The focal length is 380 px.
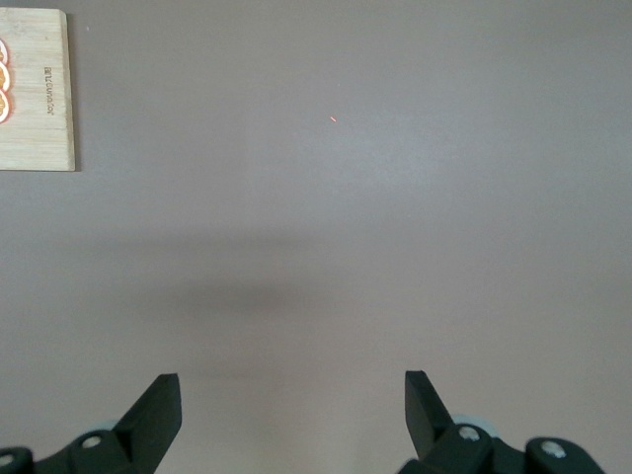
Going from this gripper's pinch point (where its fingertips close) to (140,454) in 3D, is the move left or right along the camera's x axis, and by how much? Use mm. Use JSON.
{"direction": "left", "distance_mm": 43}

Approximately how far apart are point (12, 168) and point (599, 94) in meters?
0.931

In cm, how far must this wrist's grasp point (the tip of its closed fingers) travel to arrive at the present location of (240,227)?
47.9

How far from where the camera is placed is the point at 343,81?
0.592 m

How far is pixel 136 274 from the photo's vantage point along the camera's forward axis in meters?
0.633

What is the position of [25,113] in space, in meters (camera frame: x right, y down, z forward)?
(-0.453, -0.194, 0.585)

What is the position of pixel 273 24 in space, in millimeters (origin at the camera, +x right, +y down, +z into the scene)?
(-70, -329, 582)

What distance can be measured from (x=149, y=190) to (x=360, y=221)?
345 millimetres

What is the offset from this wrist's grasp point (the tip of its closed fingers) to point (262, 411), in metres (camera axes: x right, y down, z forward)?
(-0.087, 0.240, 0.497)

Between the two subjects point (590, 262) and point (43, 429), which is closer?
point (590, 262)

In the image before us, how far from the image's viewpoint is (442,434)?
0.114 metres

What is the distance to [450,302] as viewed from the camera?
634mm

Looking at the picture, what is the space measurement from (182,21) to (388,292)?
0.537m

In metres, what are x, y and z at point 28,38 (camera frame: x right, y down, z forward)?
(-0.437, -0.302, 0.571)

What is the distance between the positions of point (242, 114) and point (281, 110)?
0.205ft

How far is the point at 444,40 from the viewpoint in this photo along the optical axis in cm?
58.3

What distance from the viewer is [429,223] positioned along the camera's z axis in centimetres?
61.8

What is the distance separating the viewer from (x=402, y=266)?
2.058ft

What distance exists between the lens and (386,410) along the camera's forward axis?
0.659m

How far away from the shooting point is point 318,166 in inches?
23.96

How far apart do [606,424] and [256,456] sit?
0.614 metres

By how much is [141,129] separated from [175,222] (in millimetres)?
155

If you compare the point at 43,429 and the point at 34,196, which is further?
the point at 43,429

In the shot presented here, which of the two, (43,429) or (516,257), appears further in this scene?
(43,429)

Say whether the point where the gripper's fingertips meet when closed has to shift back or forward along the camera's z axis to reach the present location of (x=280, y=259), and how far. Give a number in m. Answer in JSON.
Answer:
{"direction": "forward", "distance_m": 0.463}
